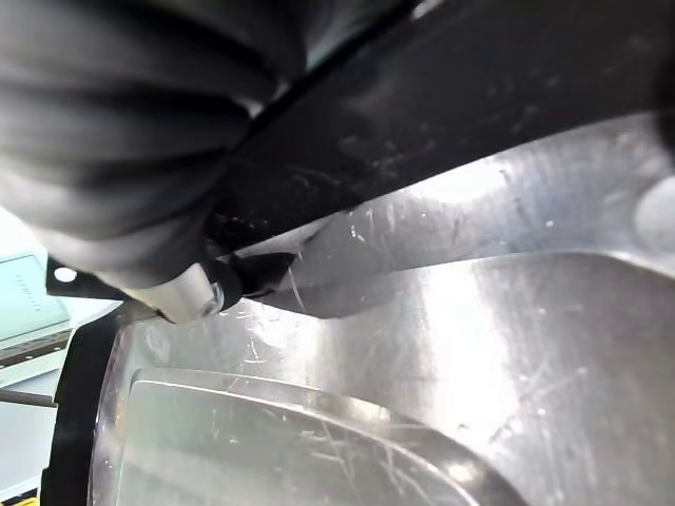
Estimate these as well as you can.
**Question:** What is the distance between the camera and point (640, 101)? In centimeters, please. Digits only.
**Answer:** 7.8

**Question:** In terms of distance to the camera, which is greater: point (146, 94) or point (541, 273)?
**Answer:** point (541, 273)

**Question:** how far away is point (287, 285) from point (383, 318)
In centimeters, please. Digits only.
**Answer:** 5.0

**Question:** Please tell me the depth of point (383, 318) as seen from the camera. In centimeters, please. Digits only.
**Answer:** 12.7

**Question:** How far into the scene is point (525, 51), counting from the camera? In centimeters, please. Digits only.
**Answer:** 7.4

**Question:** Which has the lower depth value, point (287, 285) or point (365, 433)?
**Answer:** point (365, 433)

